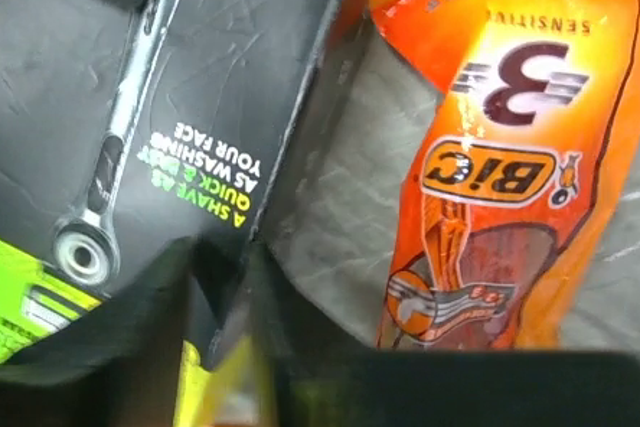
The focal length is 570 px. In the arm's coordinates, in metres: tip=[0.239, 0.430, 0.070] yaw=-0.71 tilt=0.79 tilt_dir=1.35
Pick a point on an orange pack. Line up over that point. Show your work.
Orange pack: at (545, 35)
Where the gripper would land: (217, 253)
Error right in the image ≈ 0.073 m
Error up in the image ≈ 0.055 m
Image right, in the arm's axes = (cos(yaw), sin(yaw)) = (cos(-0.71), sin(-0.71)) = (0.758, -0.652)
Image up, in the arm's axes = (-sin(yaw), cos(yaw)) = (0.652, 0.758)
Move = error right · image right + error up · image up = 0.073 · (0.758, -0.652) + 0.055 · (0.652, 0.758) = (0.091, -0.006) m
Goal = tip + move = (0.239, 0.430) + (0.091, -0.006) = (0.330, 0.424) m
Length of the move = √(0.091² + (-0.006)²) = 0.091 m
Lined up to begin with (within 0.02 m)? 0.091 ≥ 0.02, so no
